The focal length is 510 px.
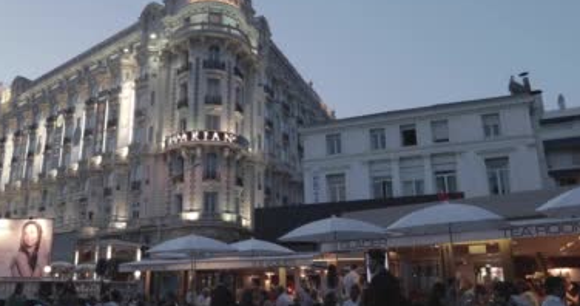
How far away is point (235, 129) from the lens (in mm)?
42846

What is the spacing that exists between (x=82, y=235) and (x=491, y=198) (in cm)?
3786

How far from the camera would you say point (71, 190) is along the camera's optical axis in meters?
49.6

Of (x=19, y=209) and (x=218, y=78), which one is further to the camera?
(x=19, y=209)

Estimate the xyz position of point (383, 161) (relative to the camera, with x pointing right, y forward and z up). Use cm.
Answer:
(562, 3140, -51)

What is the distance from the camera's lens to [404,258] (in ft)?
57.5

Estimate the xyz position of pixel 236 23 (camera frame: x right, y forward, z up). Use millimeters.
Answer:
(-4850, 45994, 11632)

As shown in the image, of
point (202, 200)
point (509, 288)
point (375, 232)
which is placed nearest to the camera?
point (509, 288)

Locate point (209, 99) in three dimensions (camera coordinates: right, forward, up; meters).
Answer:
(-6.77, 42.23, 4.43)

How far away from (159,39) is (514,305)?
4321cm

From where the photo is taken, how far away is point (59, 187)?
2011 inches

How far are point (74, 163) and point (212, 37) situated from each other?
64.3 ft

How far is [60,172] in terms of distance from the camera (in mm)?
50514

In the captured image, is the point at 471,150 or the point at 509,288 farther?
the point at 471,150

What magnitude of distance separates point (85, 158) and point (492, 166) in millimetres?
36931

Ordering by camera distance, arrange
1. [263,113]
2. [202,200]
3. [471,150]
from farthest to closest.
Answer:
[263,113]
[202,200]
[471,150]

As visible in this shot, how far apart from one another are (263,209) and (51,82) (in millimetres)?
41022

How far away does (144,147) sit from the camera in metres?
44.0

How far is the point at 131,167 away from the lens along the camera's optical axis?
4433 centimetres

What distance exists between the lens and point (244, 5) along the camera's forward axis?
48.5 metres

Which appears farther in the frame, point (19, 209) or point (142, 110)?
point (19, 209)

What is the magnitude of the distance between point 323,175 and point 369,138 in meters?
3.68

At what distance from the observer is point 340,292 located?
53.9ft
